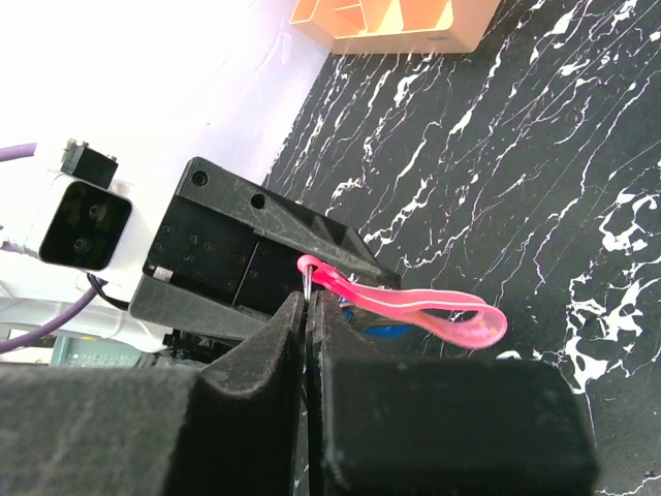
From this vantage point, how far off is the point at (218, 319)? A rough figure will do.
20 cm

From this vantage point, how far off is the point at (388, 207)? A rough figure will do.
45 cm

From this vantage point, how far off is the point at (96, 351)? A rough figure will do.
83 cm

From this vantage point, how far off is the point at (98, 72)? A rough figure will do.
60 cm

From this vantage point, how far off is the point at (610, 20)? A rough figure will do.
31 cm

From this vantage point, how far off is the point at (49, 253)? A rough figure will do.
18 cm

